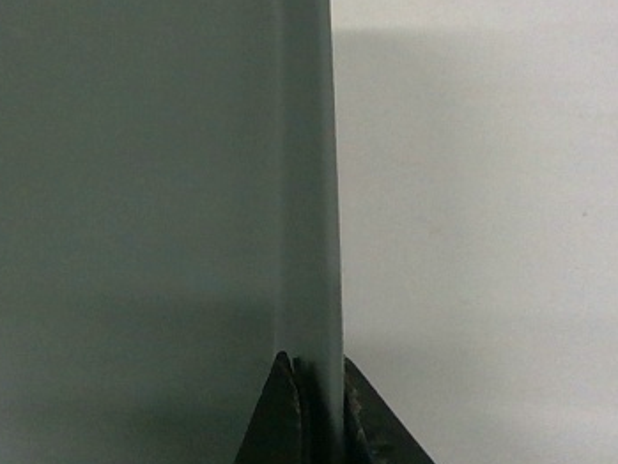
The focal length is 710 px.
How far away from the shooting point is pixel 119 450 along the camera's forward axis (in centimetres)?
10.2

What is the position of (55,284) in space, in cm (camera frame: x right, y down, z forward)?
(-4.1, 0.8, 11.3)

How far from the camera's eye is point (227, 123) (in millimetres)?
125

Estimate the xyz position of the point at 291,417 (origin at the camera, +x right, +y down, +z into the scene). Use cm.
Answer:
(-0.2, 2.2, 8.5)

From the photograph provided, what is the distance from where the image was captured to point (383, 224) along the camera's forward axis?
167 millimetres

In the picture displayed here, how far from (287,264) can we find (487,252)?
0.217ft

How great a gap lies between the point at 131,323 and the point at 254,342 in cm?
2.0

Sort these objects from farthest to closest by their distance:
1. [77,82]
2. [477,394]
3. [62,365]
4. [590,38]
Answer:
1. [590,38]
2. [477,394]
3. [77,82]
4. [62,365]

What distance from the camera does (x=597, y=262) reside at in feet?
0.53

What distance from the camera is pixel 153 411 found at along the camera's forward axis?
10.5 centimetres

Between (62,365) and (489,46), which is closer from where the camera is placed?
(62,365)

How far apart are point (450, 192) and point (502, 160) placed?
1.5 centimetres

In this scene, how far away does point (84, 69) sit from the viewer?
0.428 feet

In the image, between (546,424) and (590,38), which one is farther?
(590,38)

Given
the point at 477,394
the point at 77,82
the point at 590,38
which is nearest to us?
the point at 77,82

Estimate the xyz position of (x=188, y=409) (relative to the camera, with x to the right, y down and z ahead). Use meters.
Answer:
(-0.018, 0.026, 0.105)

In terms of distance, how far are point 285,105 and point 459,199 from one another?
6.0 cm

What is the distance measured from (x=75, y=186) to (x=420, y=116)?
0.315 feet

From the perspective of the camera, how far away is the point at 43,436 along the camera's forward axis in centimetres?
10.3

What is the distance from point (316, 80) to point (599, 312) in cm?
8.4

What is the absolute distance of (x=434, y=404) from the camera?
15.0 cm

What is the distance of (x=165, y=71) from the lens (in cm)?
13.0

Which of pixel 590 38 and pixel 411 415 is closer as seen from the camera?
pixel 411 415
